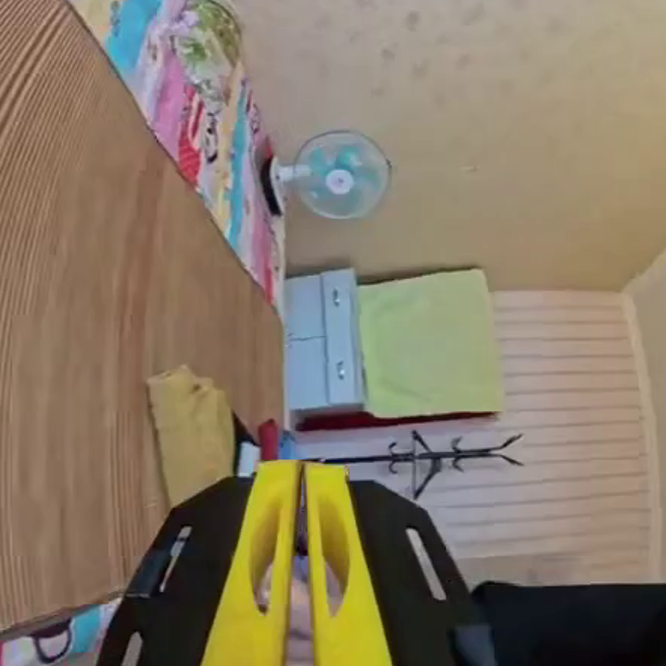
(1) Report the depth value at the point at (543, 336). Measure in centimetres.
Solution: Depth: 281.1 cm.
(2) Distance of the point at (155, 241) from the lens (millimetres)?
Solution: 741 mm or so.
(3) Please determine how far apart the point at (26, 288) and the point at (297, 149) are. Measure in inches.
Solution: The distance is about 62.9 in.
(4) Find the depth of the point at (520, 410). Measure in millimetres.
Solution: 2632 mm.
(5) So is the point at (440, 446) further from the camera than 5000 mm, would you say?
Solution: No.
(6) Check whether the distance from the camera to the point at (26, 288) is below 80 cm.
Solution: Yes.
